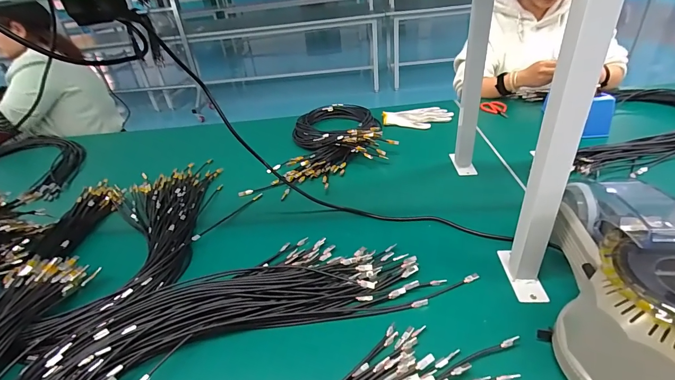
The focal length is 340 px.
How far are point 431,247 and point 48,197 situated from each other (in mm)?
940

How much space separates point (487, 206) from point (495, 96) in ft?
1.861

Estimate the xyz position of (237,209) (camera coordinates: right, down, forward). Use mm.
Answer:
(-214, 43, 737)

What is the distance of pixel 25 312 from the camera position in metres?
0.499

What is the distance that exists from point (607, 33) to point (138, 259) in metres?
0.732

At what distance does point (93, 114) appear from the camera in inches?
56.79

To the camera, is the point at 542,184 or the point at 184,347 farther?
the point at 184,347

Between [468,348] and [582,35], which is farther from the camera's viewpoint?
[468,348]

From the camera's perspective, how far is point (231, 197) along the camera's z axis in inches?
31.04

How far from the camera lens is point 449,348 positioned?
1.372 ft

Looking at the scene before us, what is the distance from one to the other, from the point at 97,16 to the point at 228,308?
433 mm

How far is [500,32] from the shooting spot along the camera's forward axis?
1.166 m

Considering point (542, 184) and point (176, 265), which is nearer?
point (542, 184)

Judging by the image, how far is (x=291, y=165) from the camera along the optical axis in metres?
0.843

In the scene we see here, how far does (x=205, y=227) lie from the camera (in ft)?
2.206

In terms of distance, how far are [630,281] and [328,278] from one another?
0.345 metres

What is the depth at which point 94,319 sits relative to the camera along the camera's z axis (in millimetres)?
492

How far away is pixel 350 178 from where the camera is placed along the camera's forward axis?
0.800 metres

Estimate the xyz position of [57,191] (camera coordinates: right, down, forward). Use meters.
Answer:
(-0.742, 0.004, 0.914)

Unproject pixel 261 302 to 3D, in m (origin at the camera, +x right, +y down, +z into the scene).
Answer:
(-0.109, 0.160, 0.492)

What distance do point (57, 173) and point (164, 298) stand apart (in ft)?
2.542

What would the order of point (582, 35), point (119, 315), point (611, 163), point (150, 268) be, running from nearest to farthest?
point (582, 35) < point (119, 315) < point (150, 268) < point (611, 163)

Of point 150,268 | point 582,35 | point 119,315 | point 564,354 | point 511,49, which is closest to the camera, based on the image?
point 582,35
